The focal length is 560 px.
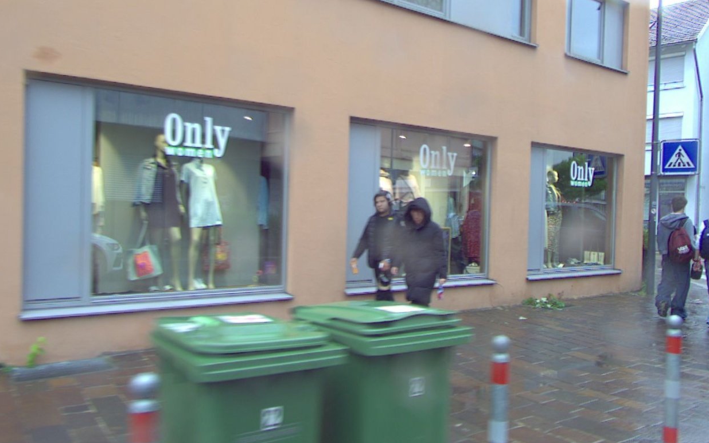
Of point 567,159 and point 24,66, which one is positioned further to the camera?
point 567,159

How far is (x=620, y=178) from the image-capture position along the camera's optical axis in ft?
38.5

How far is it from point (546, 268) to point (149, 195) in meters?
7.23

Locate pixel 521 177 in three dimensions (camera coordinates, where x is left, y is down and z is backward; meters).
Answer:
(-2.78, -0.72, -9.74)

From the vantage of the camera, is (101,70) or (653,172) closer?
(101,70)

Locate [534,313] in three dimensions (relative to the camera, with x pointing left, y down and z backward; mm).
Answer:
(-2994, 1482, -9784)

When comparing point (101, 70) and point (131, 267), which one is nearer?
point (101, 70)

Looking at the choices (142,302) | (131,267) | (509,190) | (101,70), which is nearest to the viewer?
(101,70)

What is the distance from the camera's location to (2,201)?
494cm

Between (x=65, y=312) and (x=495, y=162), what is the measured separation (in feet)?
22.1

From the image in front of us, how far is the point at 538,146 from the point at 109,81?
740 centimetres

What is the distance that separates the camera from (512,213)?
968 centimetres

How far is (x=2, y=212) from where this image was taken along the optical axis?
16.2 feet

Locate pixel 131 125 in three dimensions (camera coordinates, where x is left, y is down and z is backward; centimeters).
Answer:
(263, -108, -647)

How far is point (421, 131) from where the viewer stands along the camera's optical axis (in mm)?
8814

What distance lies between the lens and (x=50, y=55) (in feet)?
17.0

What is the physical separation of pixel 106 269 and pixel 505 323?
20.9 feet

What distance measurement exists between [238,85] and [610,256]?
8715 mm

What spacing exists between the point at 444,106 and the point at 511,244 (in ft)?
8.59

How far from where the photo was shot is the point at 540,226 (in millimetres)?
10394

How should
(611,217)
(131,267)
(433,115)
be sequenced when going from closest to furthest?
(131,267) < (433,115) < (611,217)

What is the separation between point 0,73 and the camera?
16.0 feet

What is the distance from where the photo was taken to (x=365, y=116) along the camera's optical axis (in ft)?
25.3
